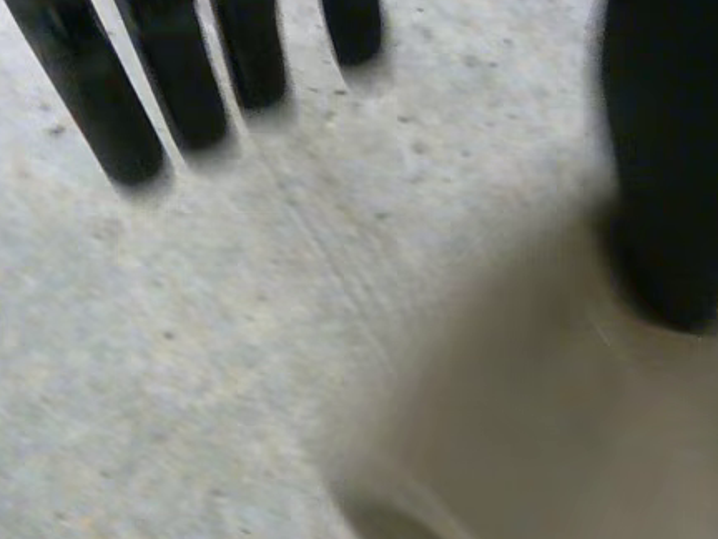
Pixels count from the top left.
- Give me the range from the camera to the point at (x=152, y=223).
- 18.2 in
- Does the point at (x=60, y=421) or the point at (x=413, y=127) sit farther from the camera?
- the point at (x=413, y=127)
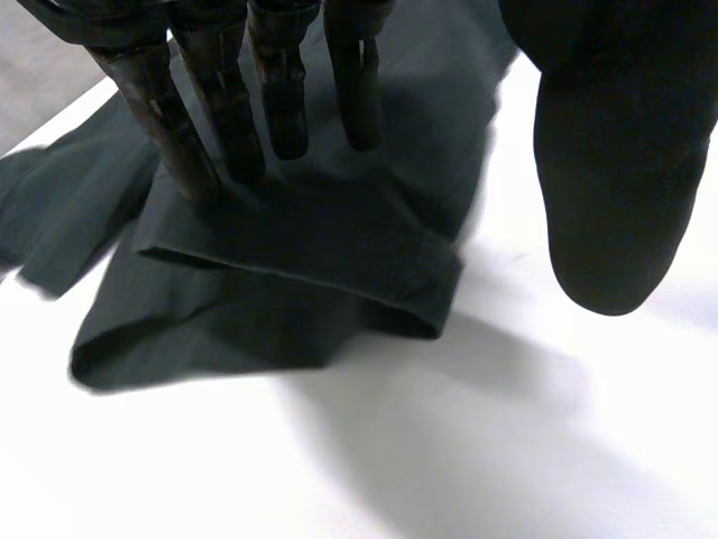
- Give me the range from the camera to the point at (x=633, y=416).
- 7.6 in
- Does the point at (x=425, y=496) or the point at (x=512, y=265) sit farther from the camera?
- the point at (x=512, y=265)
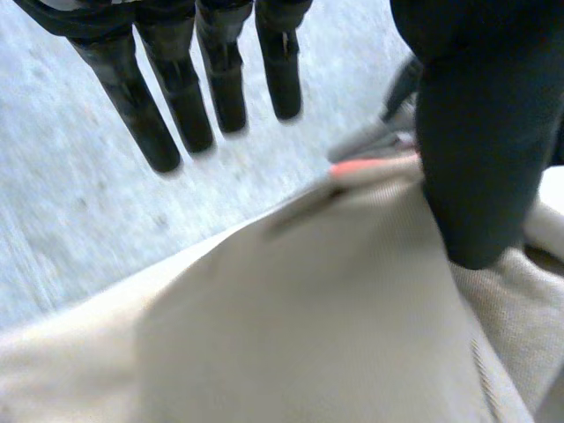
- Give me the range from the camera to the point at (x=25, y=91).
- 20.1 in
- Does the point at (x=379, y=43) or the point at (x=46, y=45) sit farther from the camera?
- the point at (x=379, y=43)
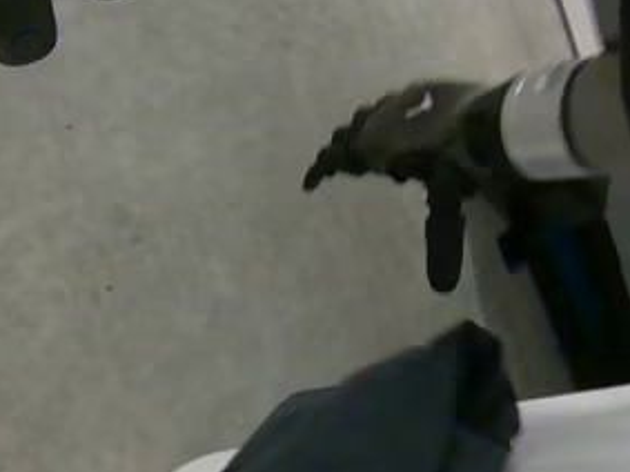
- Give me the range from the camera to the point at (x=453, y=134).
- 20.9 in
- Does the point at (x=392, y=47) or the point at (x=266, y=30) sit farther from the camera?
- the point at (x=392, y=47)
